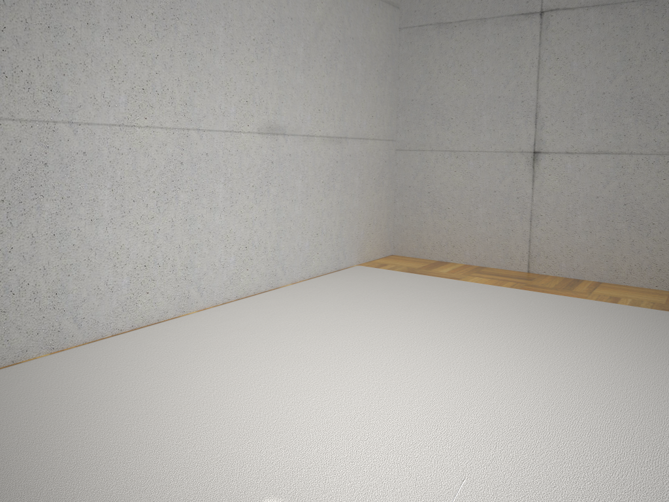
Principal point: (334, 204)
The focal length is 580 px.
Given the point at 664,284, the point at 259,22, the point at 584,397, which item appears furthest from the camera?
the point at 664,284

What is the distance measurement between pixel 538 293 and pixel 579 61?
2.00 meters

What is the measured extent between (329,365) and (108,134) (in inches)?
67.9

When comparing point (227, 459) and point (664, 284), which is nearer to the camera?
point (227, 459)

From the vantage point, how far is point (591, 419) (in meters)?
2.35

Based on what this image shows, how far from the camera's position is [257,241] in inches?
167

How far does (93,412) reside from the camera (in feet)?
7.64

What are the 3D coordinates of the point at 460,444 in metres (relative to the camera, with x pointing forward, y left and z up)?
(2.13, -0.47, -0.88)

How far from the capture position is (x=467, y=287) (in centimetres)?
461

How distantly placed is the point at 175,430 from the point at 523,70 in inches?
168

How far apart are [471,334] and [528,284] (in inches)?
61.6

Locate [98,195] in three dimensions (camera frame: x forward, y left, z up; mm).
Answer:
(3149, 1288, 49)

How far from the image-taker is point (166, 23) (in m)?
3.45

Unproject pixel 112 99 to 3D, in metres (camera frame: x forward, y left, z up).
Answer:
(3.18, 1.22, 0.58)

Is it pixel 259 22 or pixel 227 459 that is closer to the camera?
pixel 227 459

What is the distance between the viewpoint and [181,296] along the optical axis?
3687 millimetres

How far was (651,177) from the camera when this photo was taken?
4658 millimetres

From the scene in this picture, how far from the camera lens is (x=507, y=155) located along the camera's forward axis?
5.29 m

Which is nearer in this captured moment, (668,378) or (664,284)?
(668,378)

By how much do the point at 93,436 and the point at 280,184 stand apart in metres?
2.56

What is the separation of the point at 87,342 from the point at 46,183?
0.90 m

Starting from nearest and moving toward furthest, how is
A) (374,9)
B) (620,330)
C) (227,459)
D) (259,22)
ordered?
(227,459)
(620,330)
(259,22)
(374,9)

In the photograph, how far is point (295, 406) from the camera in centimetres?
241
